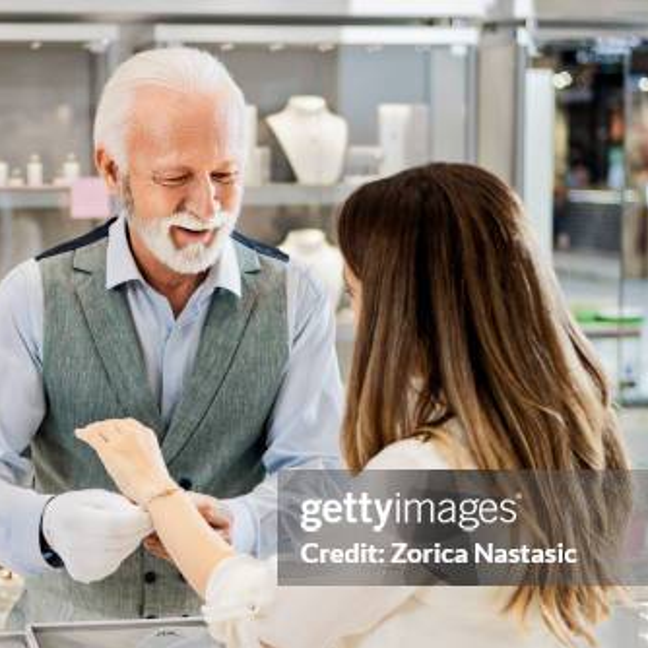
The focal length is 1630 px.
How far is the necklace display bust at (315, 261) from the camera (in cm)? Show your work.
Endpoints: (286, 234), (342, 297)
Physical size ≈ 30.1 cm
Apparent size = √((342 - 286)² + (297 - 234)²) = 84 px
Distance from the camera = focal length · physical size / apparent size = 1630 · 30.1 / 84 = 584.1 cm
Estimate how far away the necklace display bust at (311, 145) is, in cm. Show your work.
Endpoints: (306, 95), (306, 185)
Physical size ≈ 32.6 cm
Apparent size = 185 - 95 = 90 px
Distance from the camera = focal length · physical size / apparent size = 1630 · 32.6 / 90 = 590.4 cm
